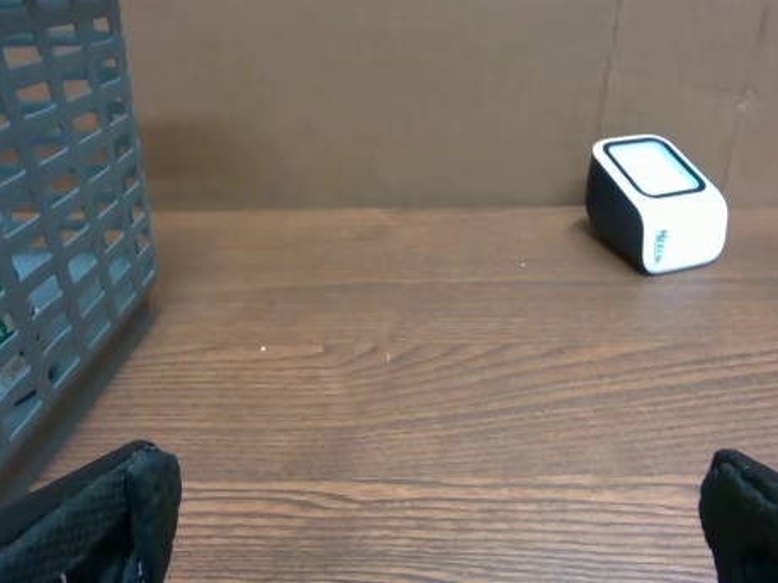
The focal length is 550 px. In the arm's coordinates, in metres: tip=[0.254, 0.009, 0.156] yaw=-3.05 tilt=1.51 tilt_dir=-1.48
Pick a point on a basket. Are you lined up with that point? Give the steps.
Basket: pixel (12, 114)
Going straight down, the gripper lands: below the image
Error right in the image: about -0.193 m
Error up in the image: about 0.186 m
Image right, in the arm's axes = (cos(yaw), sin(yaw)) = (cos(-3.05), sin(-3.05)) = (-0.996, -0.091)
Image up, in the arm's axes = (-sin(yaw), cos(yaw)) = (0.091, -0.996)
Move = error right * image right + error up * image up = -0.193 * (-0.996, -0.091) + 0.186 * (0.091, -0.996) = (0.209, -0.168) m
Goal = tip + move = (0.254, 0.009) + (0.209, -0.168) = (0.463, -0.159) m
Length of the move = sqrt(0.209^2 + (-0.168)^2) = 0.268 m
Lined up (within 0.02 m)? 0.268 >= 0.02, so no
